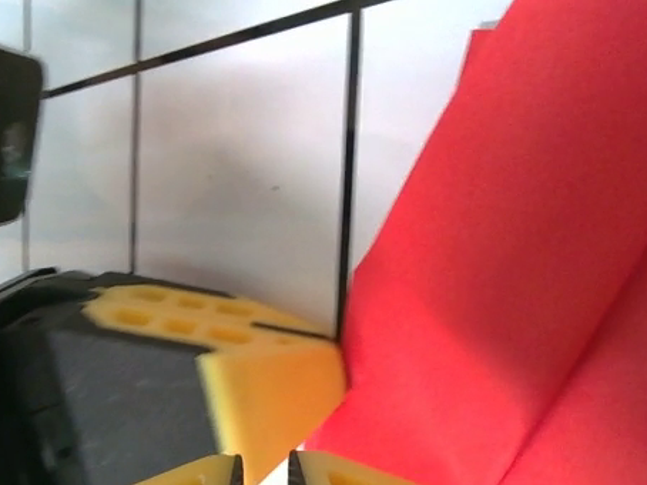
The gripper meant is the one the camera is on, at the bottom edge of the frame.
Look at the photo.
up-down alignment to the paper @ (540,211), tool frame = 3.4 centimetres up
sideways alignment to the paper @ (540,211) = 5.5 centimetres to the right
